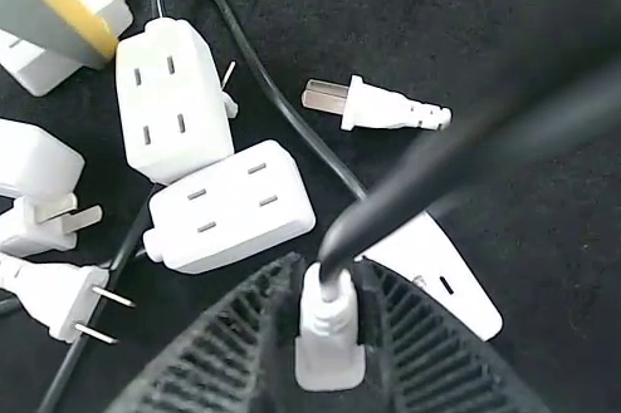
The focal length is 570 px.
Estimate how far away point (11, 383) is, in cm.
19.2
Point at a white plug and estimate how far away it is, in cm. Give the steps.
Position in the image: (324, 352)
Edge pixels: (299, 327), (357, 327)
Size in the image = 357 - 299 = 58 px
Real size ~ 1.2 cm
Depth = focal length * real size / size in the image = 570 * 1.2 / 58 = 11.8 cm
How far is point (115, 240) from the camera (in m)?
0.206
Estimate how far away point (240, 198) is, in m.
0.177
